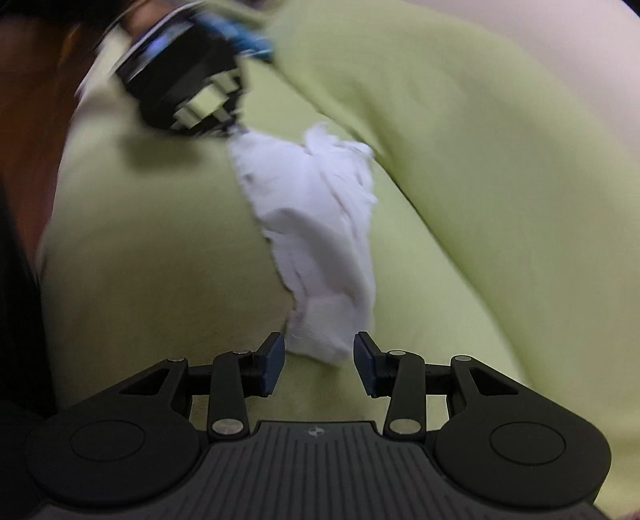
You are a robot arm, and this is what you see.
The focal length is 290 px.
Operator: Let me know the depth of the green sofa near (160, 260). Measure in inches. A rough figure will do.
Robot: 7 in
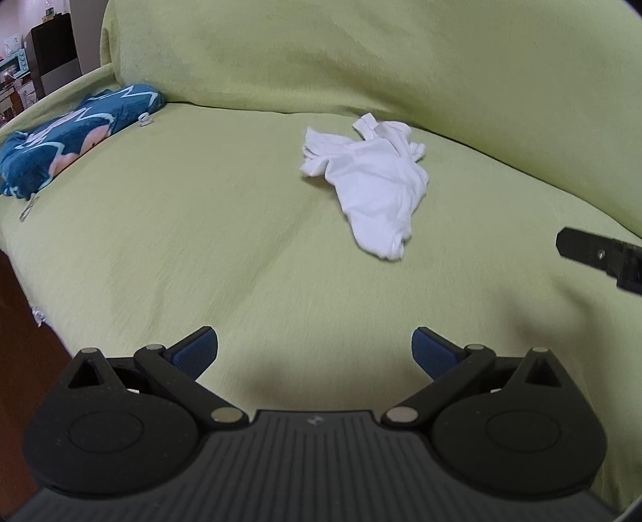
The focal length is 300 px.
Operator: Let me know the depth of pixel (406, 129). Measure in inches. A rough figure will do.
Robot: 17 in
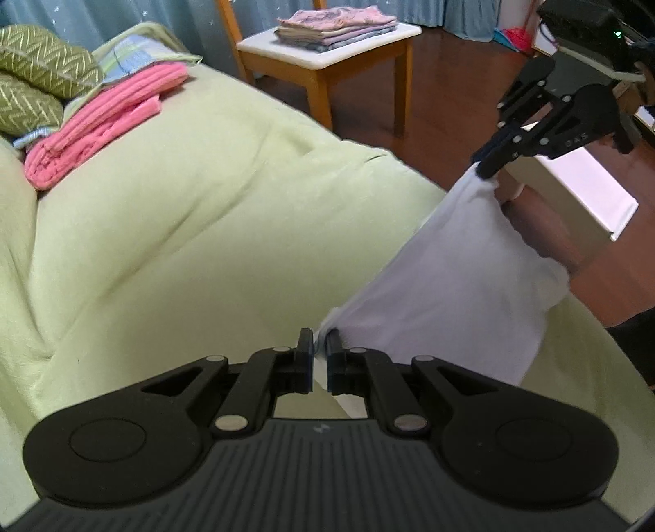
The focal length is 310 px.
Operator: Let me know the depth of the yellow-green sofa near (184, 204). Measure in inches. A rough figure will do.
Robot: 15 in
